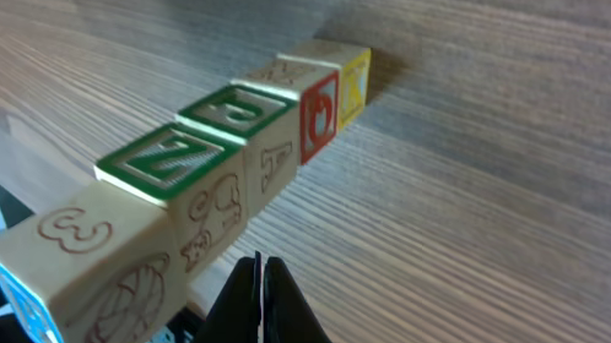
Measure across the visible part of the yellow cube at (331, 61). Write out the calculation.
Actual size ~ 3.6 cm
Edges: (313, 39), (365, 102)
Apparent size = sqrt((365 - 313)**2 + (102 - 39)**2) = 82 px
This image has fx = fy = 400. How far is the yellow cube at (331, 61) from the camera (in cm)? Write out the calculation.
Distance from the camera = focal length * actual size / apparent size = 400 * 3.6 / 82 = 17.6 cm
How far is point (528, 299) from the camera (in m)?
0.178
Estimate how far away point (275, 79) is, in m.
0.145
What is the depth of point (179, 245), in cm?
9.8
